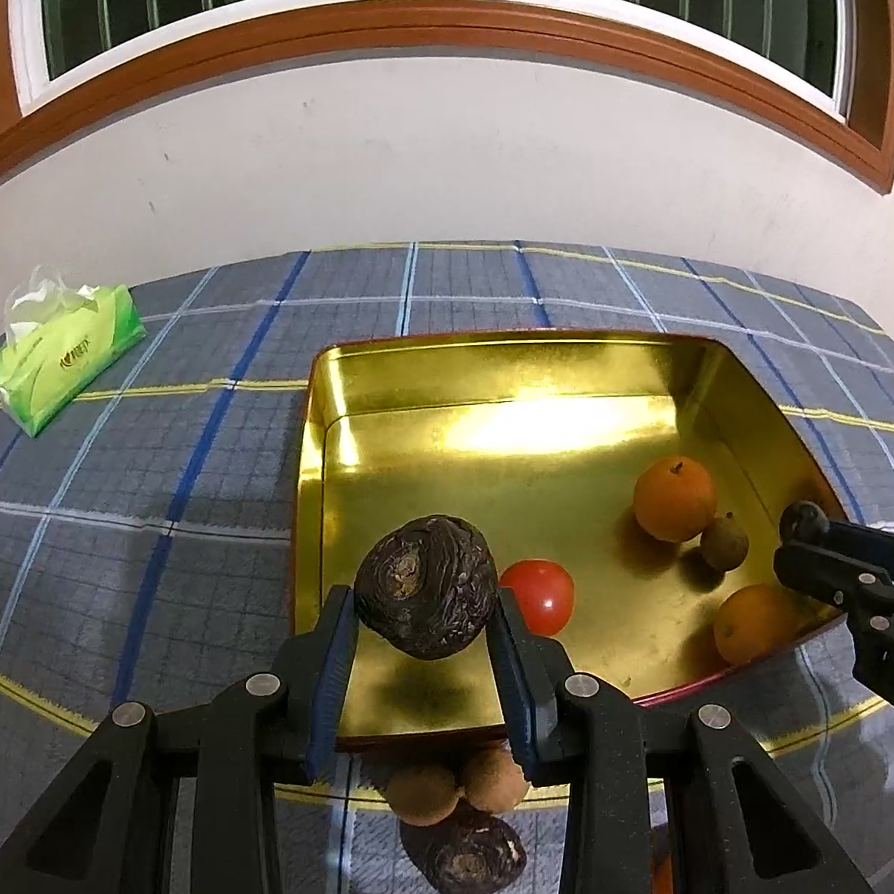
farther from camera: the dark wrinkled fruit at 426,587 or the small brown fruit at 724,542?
the small brown fruit
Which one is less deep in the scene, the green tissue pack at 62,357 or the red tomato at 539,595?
the red tomato
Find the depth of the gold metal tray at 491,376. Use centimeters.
about 23.8 centimeters
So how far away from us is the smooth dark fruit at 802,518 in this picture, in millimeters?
about 135 millimeters
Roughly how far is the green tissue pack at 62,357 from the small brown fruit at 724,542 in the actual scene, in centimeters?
about 43.2 centimeters
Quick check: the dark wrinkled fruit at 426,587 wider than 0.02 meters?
yes
